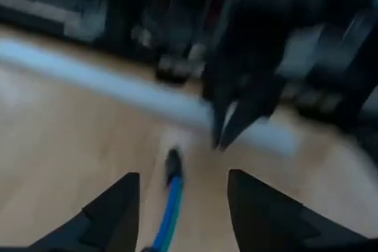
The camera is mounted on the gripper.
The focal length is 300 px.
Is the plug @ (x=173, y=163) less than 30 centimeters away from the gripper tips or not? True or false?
True.
